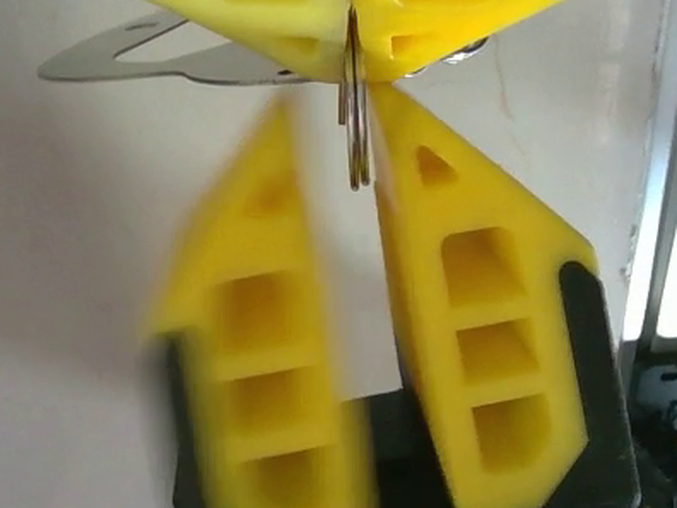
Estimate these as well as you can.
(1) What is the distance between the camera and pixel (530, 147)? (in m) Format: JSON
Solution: {"answer_m": 0.307}
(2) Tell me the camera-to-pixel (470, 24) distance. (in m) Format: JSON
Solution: {"answer_m": 0.075}
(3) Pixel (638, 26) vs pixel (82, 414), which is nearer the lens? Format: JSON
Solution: {"answer": "pixel (638, 26)"}
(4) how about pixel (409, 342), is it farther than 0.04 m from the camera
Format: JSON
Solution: {"answer": true}
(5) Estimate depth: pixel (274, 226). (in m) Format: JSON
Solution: {"answer_m": 0.091}
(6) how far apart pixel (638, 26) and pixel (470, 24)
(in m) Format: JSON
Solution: {"answer_m": 0.239}
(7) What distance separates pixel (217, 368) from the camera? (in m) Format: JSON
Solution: {"answer_m": 0.092}
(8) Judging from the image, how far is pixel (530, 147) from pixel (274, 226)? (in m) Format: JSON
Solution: {"answer_m": 0.241}
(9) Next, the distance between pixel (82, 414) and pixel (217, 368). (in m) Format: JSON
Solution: {"answer_m": 0.358}
